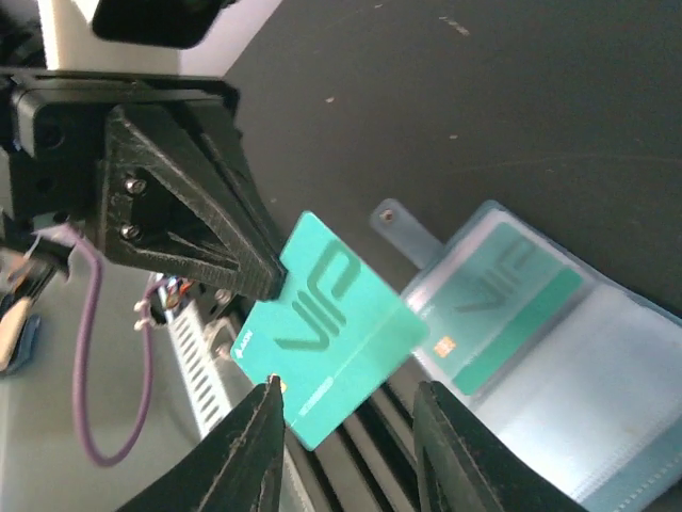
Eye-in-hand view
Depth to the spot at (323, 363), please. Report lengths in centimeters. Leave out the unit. 14.7
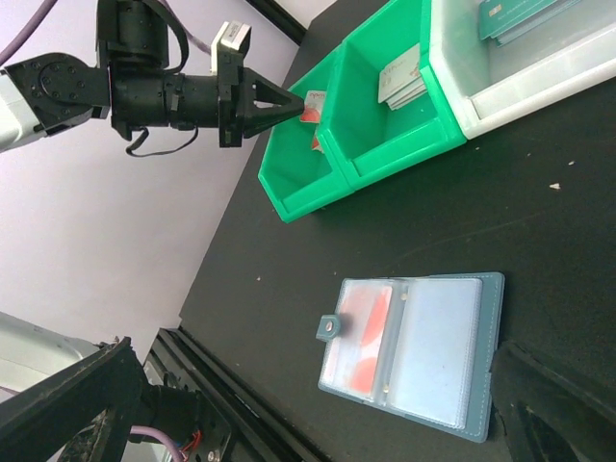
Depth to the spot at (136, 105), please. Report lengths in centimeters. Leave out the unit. 38.1
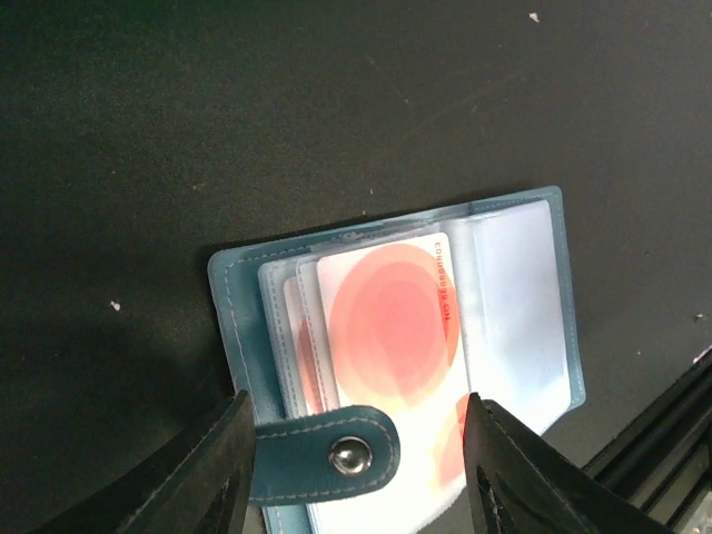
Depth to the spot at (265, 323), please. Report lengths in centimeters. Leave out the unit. 12.0
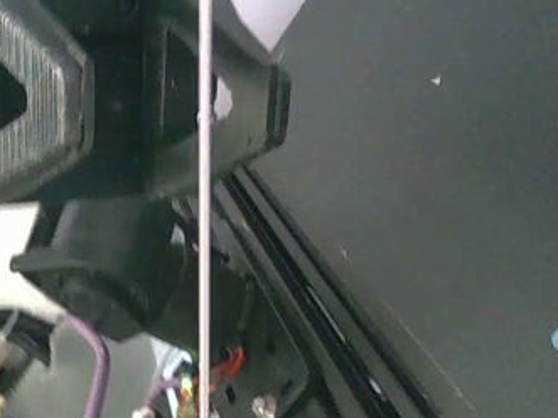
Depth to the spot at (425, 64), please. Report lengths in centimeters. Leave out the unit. 42.5
